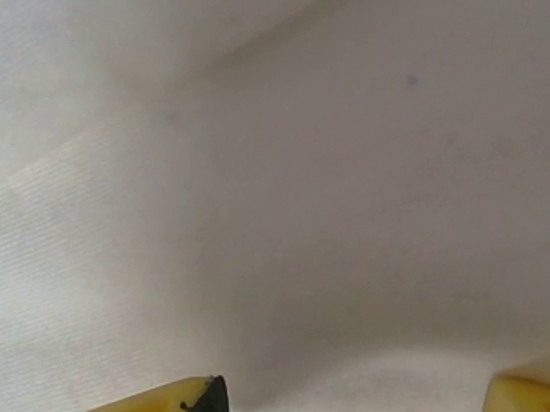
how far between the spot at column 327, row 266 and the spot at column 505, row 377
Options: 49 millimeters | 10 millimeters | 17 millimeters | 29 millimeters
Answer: 29 millimeters
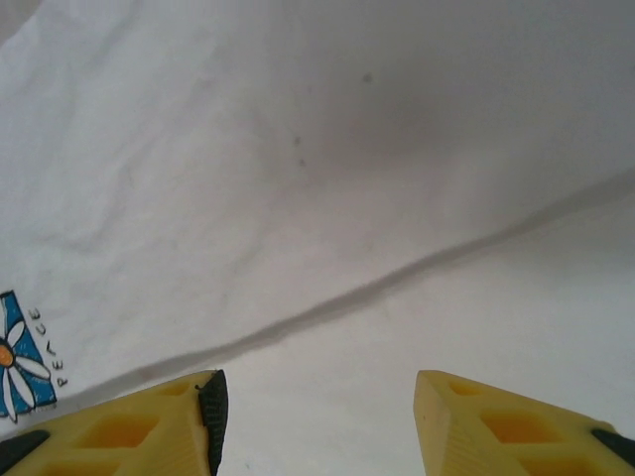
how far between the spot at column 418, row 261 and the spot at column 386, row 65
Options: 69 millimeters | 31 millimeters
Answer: 69 millimeters
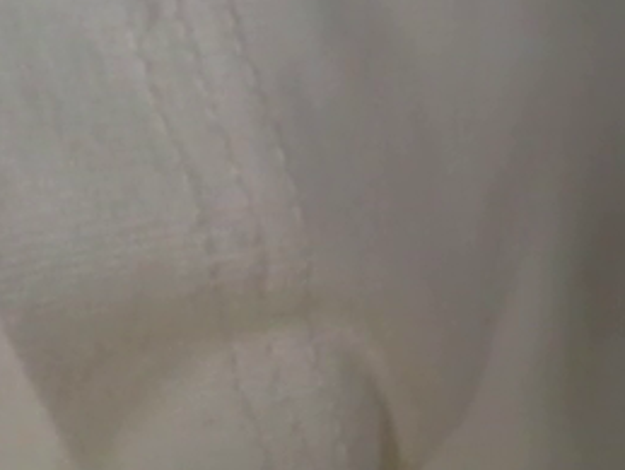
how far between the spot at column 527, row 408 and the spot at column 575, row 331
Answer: 9 millimeters
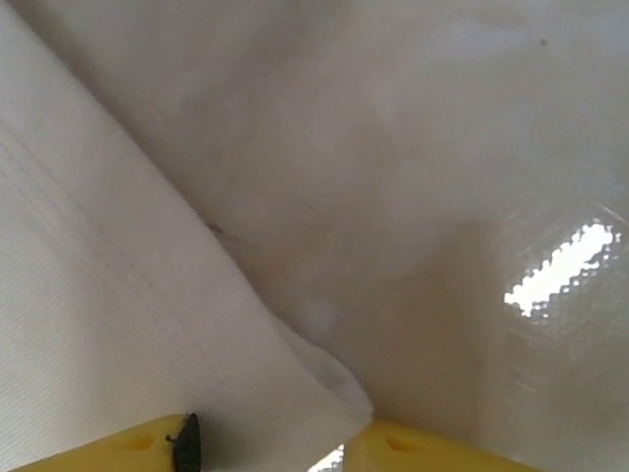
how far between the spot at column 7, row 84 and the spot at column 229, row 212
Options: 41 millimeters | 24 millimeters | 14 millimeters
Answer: 41 millimeters
